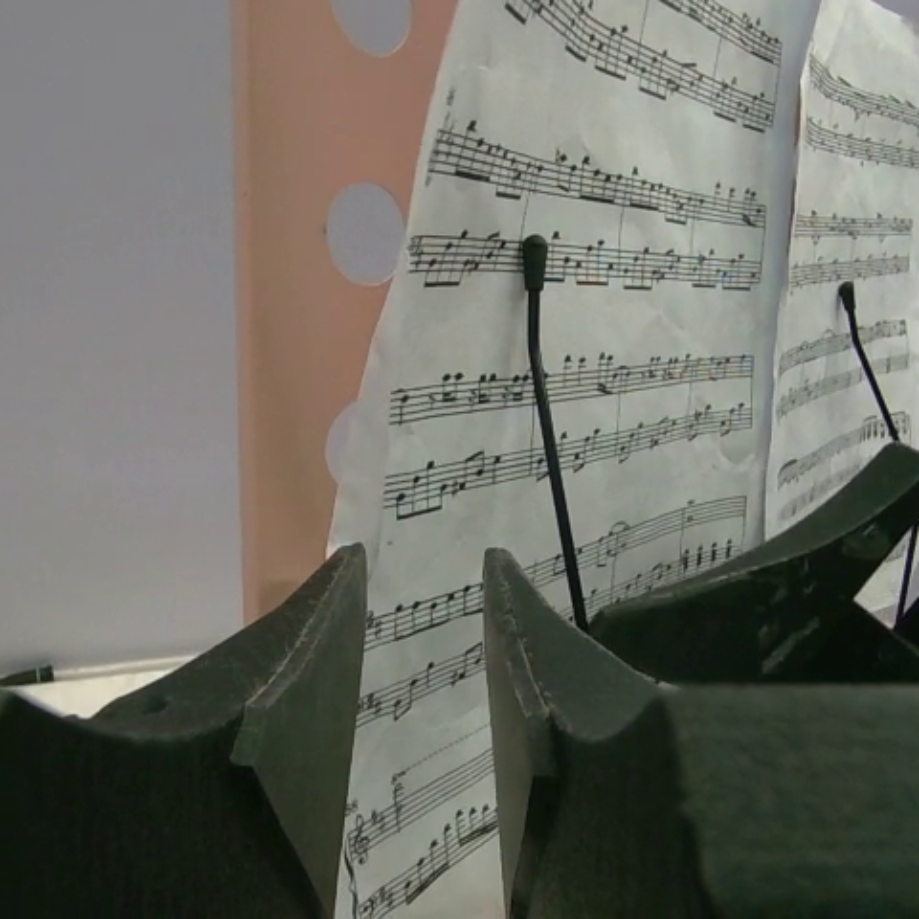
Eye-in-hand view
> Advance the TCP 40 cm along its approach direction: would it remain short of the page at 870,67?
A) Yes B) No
B)
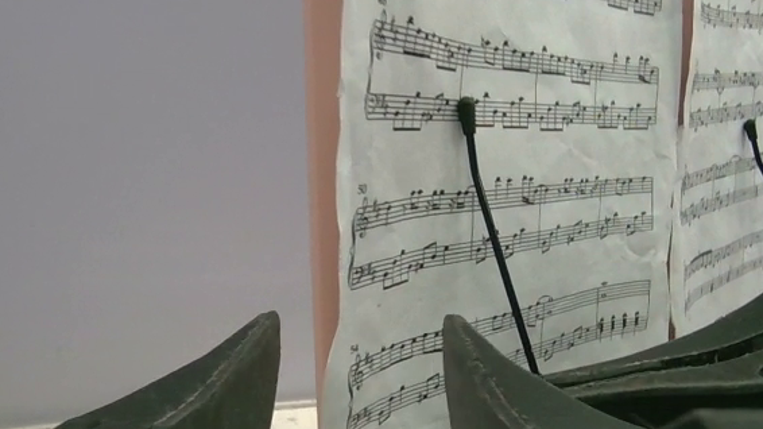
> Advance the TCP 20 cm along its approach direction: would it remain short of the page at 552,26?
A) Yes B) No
B)
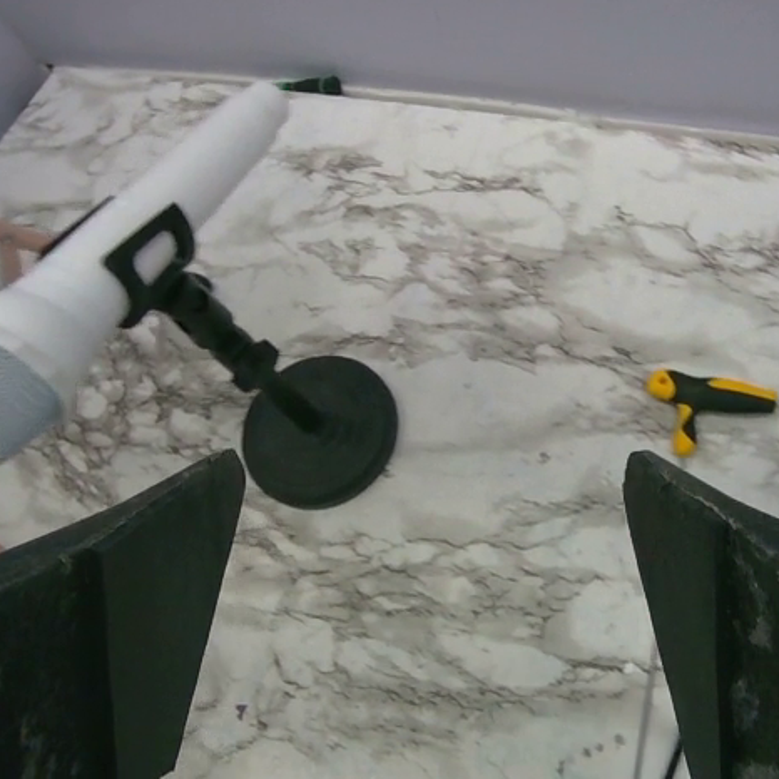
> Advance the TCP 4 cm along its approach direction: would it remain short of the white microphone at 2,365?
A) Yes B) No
A)
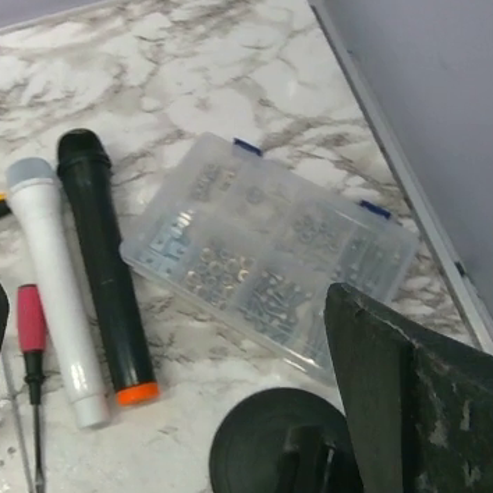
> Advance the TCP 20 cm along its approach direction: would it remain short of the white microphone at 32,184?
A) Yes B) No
A)
